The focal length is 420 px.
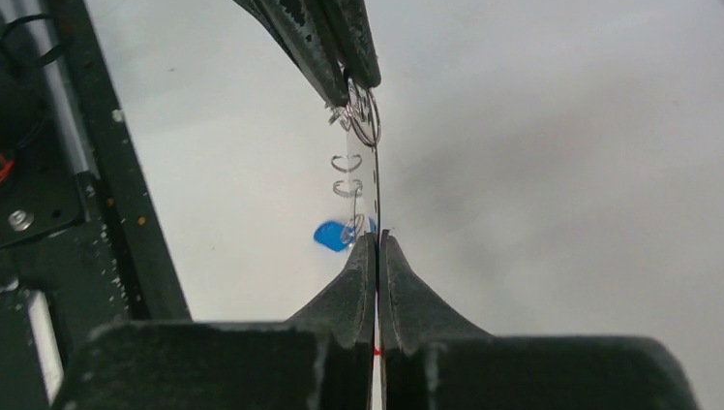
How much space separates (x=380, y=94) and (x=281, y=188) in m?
0.133

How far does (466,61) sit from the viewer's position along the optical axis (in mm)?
423

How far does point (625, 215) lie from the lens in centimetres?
38.0

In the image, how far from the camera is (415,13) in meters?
0.439

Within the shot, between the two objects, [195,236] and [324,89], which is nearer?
[324,89]

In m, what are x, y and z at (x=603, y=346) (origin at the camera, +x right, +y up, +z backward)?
(0.019, -0.011, -0.032)

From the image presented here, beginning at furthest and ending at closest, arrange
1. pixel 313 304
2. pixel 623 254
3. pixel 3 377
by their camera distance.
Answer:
pixel 623 254
pixel 3 377
pixel 313 304

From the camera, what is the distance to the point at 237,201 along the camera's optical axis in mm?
346

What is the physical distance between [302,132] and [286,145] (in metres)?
0.020

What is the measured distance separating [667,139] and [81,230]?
1.792 feet

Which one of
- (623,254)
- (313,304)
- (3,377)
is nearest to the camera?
(313,304)

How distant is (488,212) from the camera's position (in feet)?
1.200

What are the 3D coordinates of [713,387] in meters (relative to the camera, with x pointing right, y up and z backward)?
(0.292, -0.151, -0.332)

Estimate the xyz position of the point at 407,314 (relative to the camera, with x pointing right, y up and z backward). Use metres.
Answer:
(0.009, -0.021, -0.082)

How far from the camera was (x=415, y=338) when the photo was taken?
0.067 meters

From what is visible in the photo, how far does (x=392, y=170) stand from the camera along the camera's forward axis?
1.213 ft

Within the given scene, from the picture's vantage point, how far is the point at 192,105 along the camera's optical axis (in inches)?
14.64

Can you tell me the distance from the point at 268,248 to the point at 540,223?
0.237m

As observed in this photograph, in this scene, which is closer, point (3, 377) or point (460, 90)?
point (3, 377)

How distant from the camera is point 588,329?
338 millimetres

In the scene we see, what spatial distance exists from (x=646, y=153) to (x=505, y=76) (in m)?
0.163

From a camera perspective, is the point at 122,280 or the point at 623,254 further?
the point at 623,254

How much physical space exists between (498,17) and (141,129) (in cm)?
37.9
